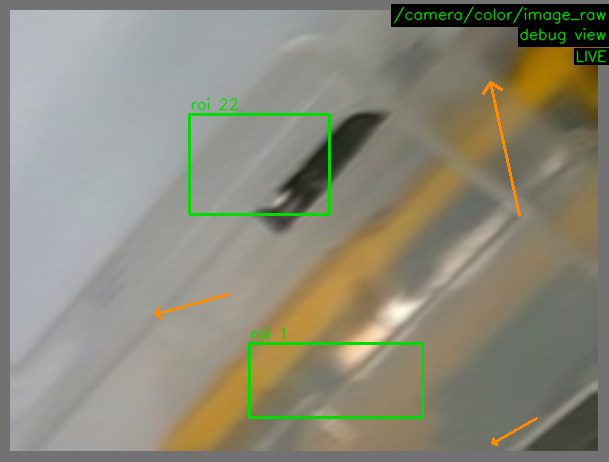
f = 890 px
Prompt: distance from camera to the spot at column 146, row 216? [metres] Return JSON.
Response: {"result_m": 0.154}

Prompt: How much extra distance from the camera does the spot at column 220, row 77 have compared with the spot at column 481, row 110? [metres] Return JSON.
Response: {"result_m": 0.176}

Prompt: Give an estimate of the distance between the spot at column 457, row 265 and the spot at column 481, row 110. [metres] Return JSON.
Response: {"result_m": 0.097}

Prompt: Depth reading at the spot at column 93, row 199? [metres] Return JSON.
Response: {"result_m": 0.374}

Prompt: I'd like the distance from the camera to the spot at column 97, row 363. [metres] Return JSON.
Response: {"result_m": 0.162}

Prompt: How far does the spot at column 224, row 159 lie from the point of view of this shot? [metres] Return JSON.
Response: {"result_m": 0.144}

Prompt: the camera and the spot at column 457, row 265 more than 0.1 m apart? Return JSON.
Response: {"result": true}

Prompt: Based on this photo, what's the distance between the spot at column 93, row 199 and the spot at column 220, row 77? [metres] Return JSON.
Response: {"result_m": 0.076}

